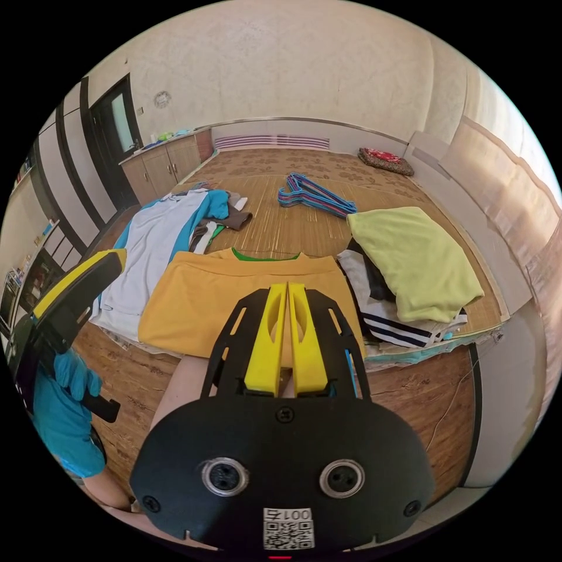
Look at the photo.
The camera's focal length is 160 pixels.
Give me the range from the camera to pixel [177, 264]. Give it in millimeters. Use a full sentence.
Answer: The depth of pixel [177, 264] is 460mm.
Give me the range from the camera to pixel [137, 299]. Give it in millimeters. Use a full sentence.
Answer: The depth of pixel [137, 299] is 427mm.
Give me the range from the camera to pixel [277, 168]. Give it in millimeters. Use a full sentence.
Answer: The depth of pixel [277, 168] is 1103mm.
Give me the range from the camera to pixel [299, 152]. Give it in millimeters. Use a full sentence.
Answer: The depth of pixel [299, 152] is 1448mm.
